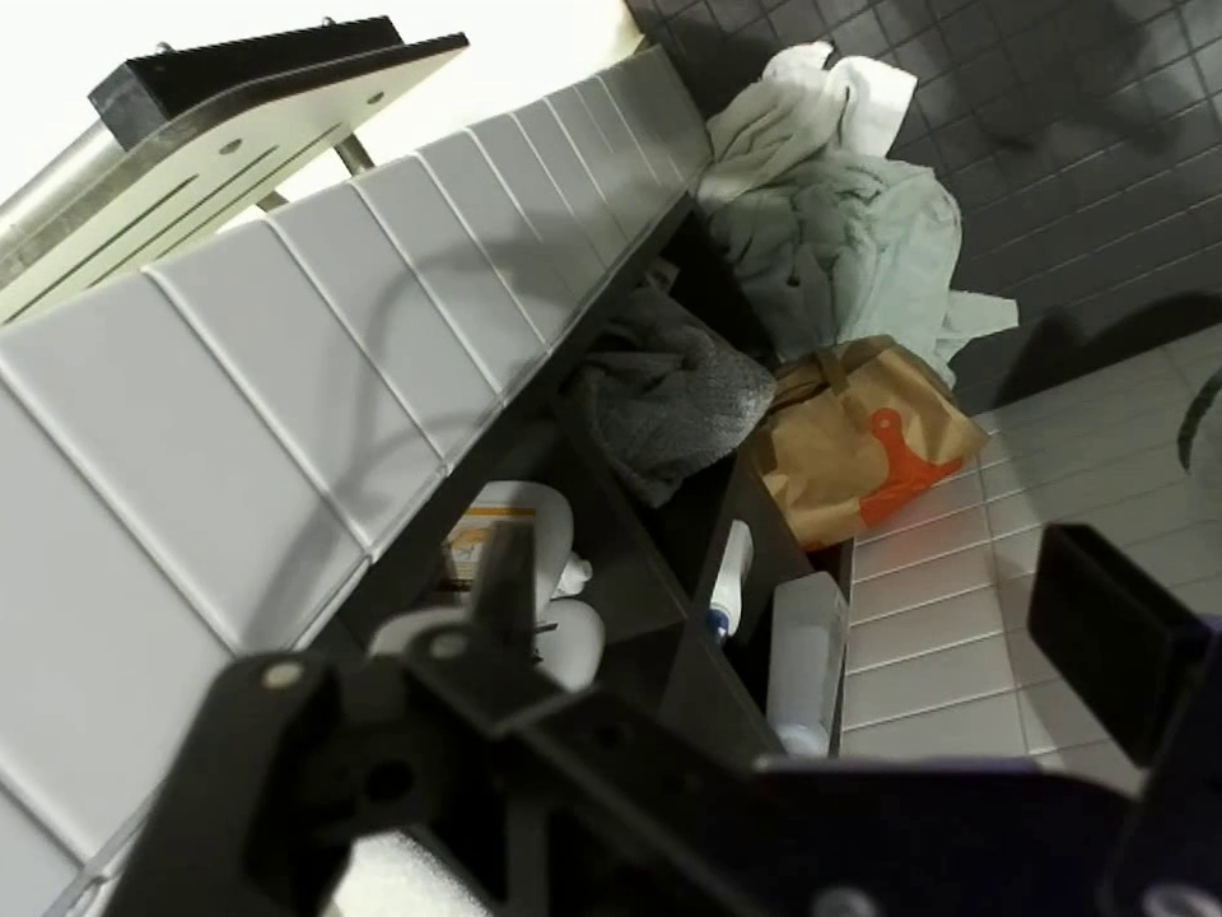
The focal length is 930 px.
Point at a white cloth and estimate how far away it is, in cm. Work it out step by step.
Pixel: (810, 110)
Edges: (780, 53), (812, 155)
Apparent size = √((812 - 780)² + (155 - 53)²) = 107 px
Physical size ≈ 12.0 cm
Depth = focal length · physical size / apparent size = 930 · 12.0 / 107 = 104.3 cm
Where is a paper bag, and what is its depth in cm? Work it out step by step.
Pixel: (866, 434)
Edges: (768, 490), (933, 375)
Apparent size = √((933 - 768)² + (490 - 375)²) = 201 px
Physical size ≈ 20.3 cm
Depth = focal length · physical size / apparent size = 930 · 20.3 / 201 = 93.9 cm
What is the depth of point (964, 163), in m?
1.08
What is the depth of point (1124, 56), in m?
0.99
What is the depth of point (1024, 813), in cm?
9.0
